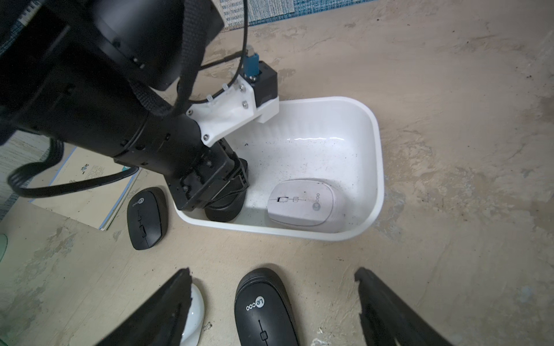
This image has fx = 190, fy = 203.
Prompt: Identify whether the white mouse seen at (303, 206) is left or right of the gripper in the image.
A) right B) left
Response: A

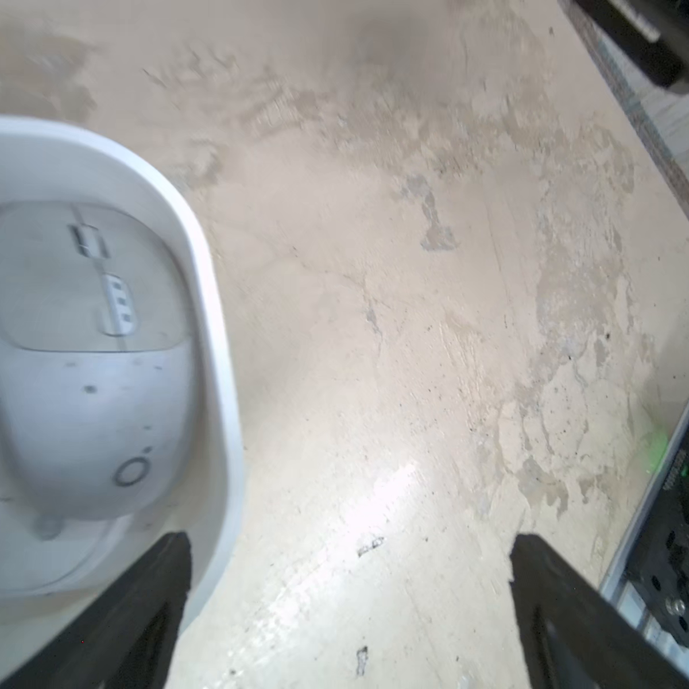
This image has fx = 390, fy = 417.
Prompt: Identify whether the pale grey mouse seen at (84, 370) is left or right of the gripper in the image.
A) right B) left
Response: B

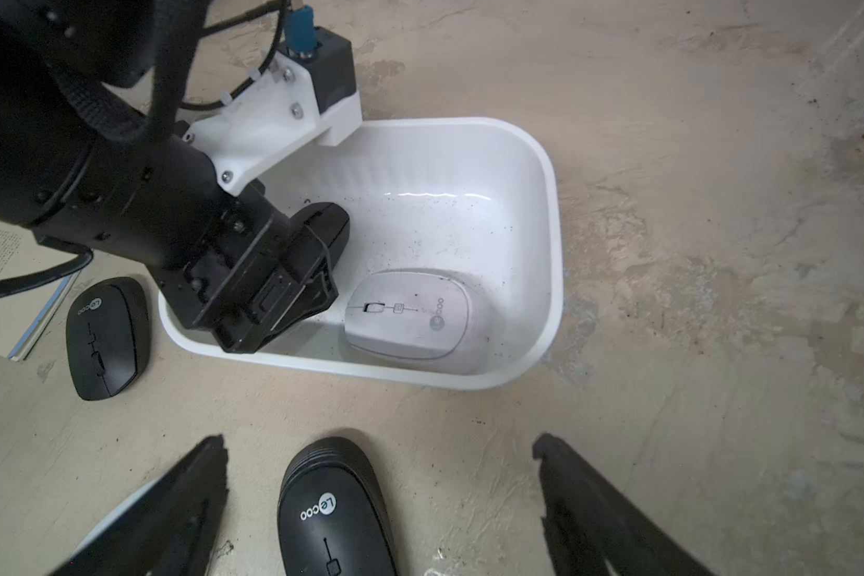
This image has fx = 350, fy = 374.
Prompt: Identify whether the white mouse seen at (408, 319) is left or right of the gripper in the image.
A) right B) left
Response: A

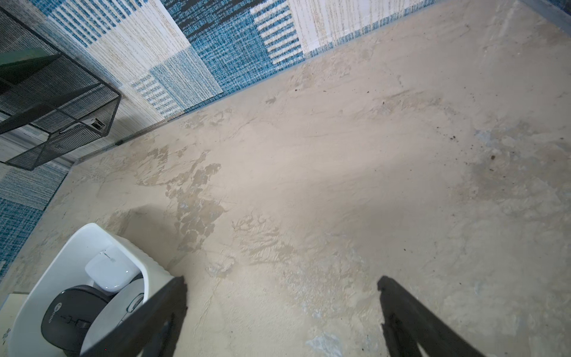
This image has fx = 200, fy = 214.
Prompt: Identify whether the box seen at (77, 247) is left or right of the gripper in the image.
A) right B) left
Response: B

